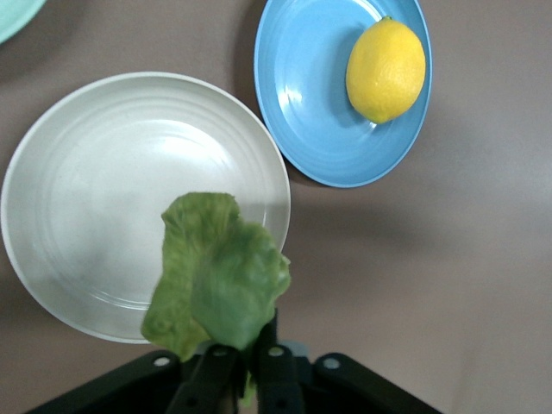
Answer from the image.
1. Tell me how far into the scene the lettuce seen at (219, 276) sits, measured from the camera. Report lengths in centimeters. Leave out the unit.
12.6
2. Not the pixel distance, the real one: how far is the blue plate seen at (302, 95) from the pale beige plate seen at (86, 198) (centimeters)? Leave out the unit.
18.8
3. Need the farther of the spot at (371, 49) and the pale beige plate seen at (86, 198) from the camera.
spot at (371, 49)
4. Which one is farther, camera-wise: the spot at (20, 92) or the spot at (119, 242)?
spot at (119, 242)
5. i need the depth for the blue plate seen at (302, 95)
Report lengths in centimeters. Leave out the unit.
28.9
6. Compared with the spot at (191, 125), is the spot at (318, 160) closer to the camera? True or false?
False.
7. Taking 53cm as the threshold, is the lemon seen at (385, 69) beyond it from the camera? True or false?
False.
